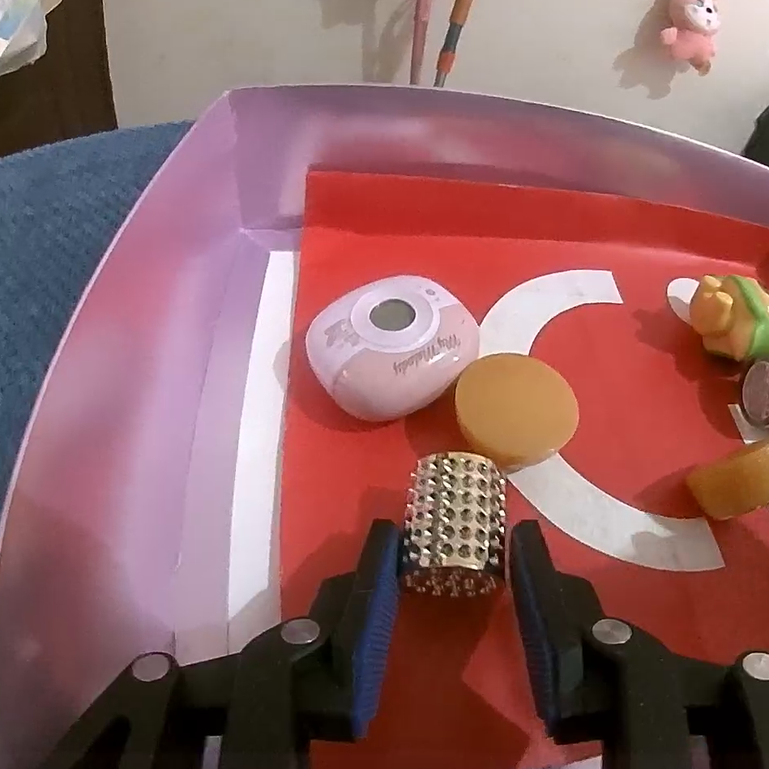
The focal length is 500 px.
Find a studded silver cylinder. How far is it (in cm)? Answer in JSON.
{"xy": [454, 533], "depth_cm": 11.0}
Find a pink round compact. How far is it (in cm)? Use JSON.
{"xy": [386, 350], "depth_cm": 14.0}
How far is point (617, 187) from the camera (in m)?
0.20
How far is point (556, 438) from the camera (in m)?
0.14
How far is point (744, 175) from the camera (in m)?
0.20
